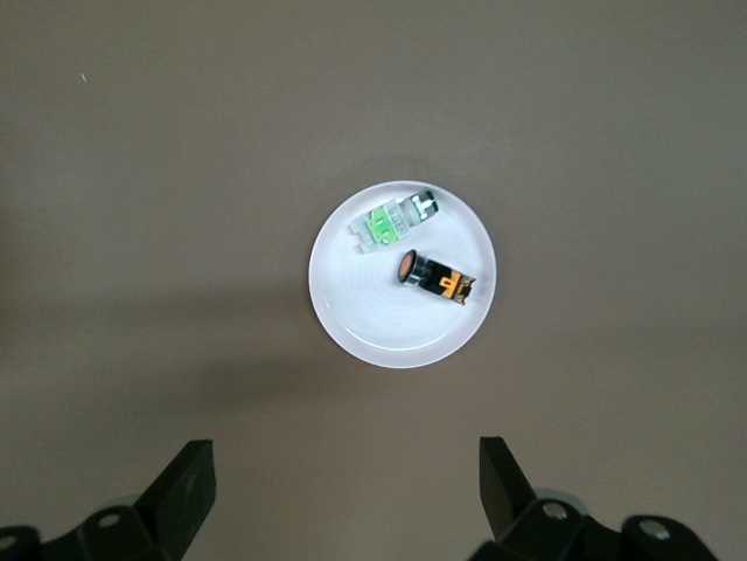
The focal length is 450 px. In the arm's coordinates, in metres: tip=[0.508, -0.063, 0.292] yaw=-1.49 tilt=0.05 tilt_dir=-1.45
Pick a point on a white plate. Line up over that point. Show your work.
White plate: at (362, 292)
Spot straight below the gripper: (347, 308)
Offset right in the image ≈ 0.015 m
Offset up in the image ≈ 0.016 m
Image right, in the arm's axes = (cos(yaw), sin(yaw)) = (cos(-1.49), sin(-1.49)) = (0.081, -0.997)
Image up, in the arm's axes = (-sin(yaw), cos(yaw)) = (0.997, 0.081)
Move = offset right × image right + offset up × image up = 0.015 × (0.081, -0.997) + 0.016 × (0.997, 0.081) = (0.017, -0.014) m
Target = tip + move = (0.508, -0.063) + (0.017, -0.014) = (0.525, -0.077) m
Distance to move = √(0.017² + (-0.014)²) = 0.022 m
Already lined up (within 0.02 m)? 0.022 ≥ 0.02, so no
